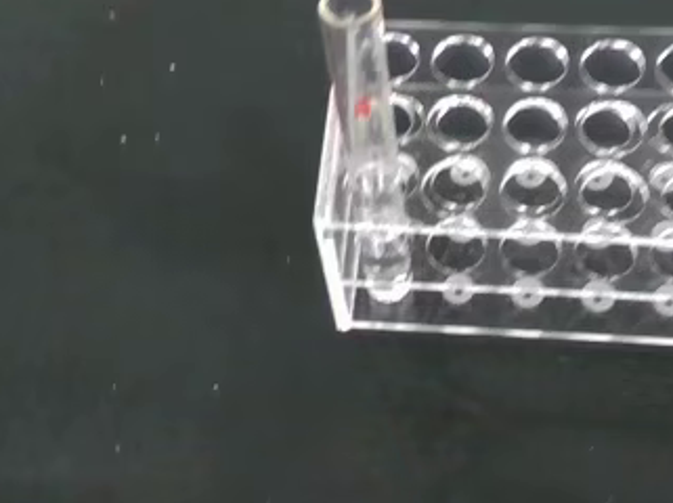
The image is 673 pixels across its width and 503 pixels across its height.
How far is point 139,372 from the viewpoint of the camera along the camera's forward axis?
0.444 m

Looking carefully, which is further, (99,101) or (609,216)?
(99,101)

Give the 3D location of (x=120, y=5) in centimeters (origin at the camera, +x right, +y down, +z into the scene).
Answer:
(-9.0, -10.3, 52.9)

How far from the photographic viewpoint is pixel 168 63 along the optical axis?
512mm

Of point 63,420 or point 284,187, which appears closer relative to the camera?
point 63,420

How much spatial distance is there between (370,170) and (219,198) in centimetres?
10.8

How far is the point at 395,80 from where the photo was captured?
416mm

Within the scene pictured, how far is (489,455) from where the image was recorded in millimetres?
417

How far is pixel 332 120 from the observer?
0.394 meters

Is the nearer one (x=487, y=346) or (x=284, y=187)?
(x=487, y=346)

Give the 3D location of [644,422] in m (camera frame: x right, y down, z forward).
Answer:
(0.100, 0.055, 0.418)

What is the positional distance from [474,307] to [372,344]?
3.8 cm

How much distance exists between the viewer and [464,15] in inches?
20.10

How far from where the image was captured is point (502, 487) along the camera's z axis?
41.1 cm

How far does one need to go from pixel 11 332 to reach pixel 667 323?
22.7cm

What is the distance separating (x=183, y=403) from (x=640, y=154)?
172mm

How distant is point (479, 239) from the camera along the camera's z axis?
41.7 cm
